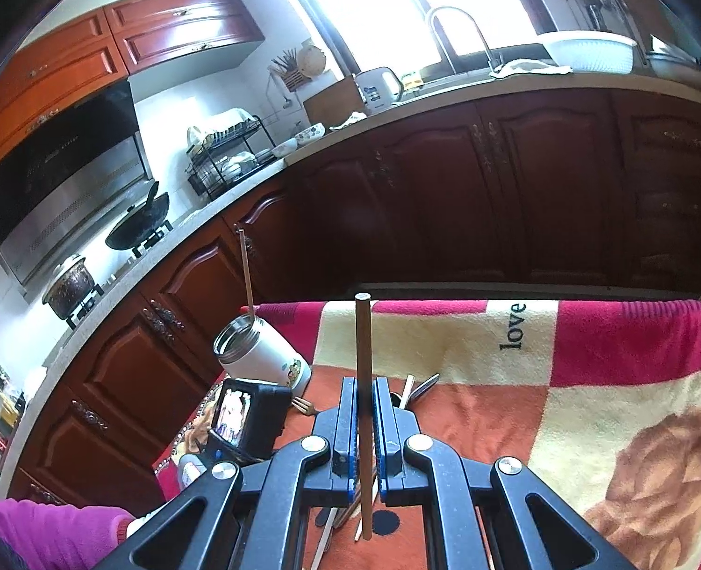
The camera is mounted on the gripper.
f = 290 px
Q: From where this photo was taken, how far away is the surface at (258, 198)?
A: 108 centimeters
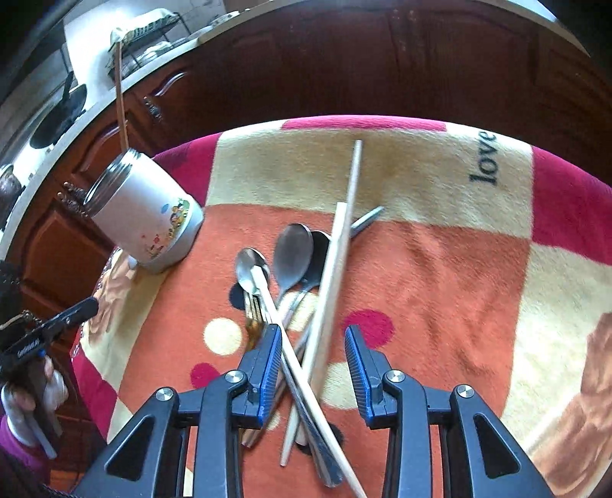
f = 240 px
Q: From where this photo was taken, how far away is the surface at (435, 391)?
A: 7 centimeters
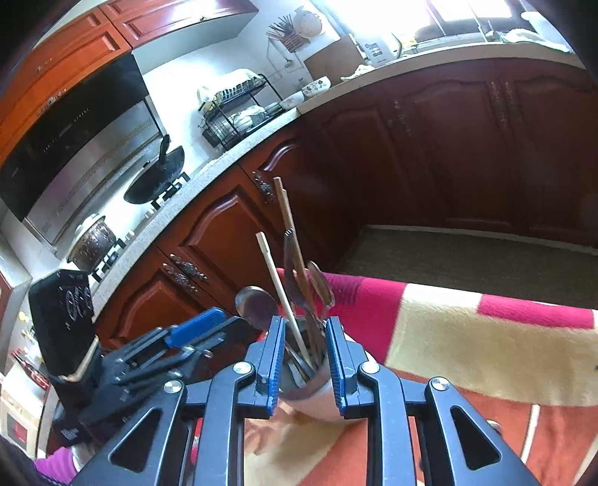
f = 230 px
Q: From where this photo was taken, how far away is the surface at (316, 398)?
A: 18 centimeters
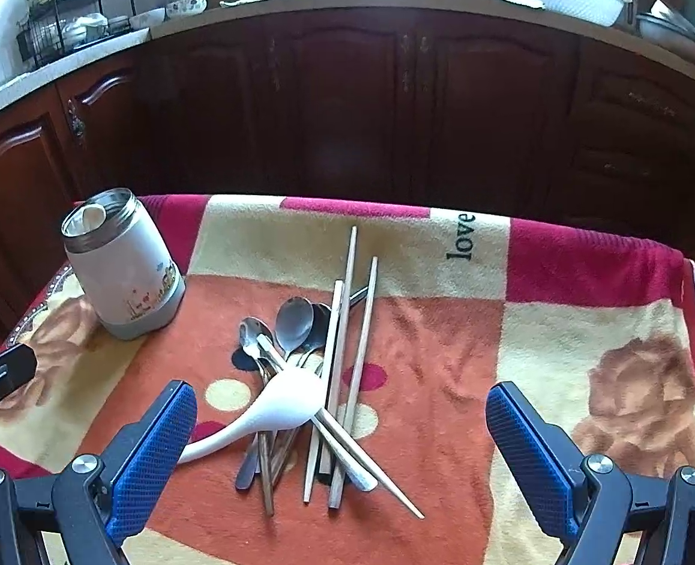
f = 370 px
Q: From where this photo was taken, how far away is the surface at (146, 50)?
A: 88 centimeters
